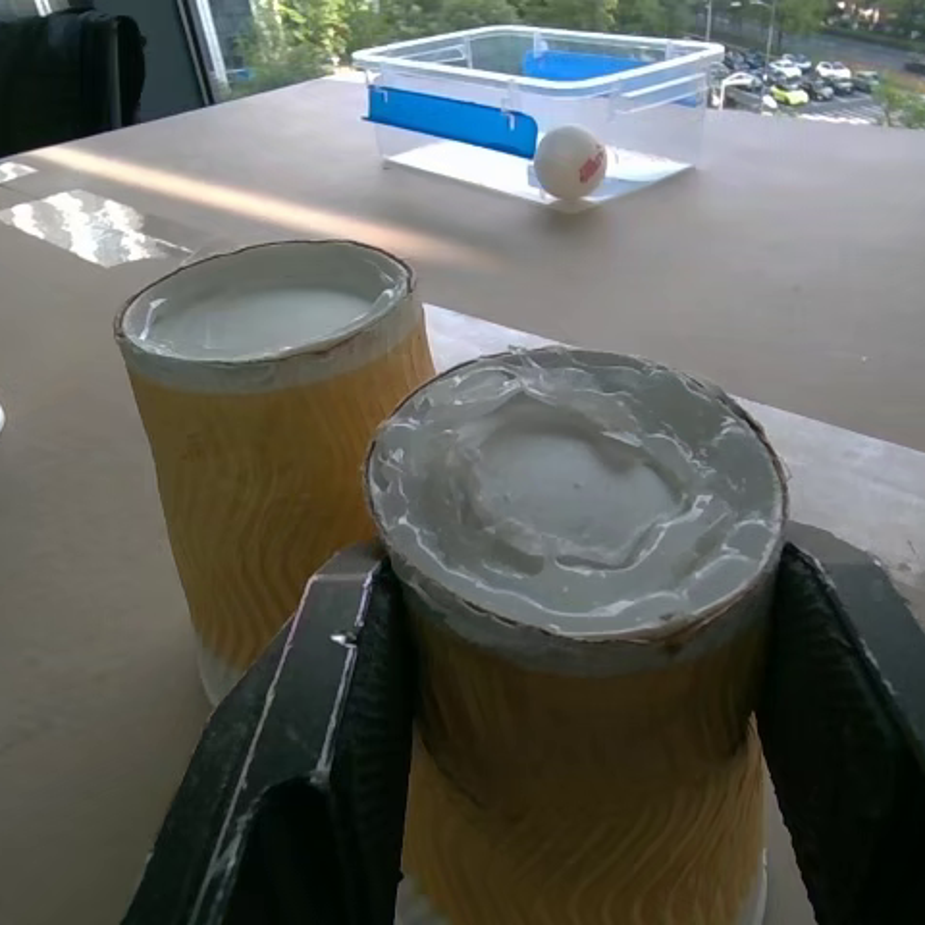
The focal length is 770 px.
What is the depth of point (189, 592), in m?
0.155
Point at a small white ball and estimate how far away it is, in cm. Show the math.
Location: (569, 158)
Endpoints: (570, 126), (570, 201)
Size in the image = 201 - 126 = 75 px
Actual size ≈ 3.8 cm
Distance = focal length * actual size / size in the image = 770 * 3.8 / 75 = 39.0 cm
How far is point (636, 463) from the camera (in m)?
0.087
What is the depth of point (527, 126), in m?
0.391
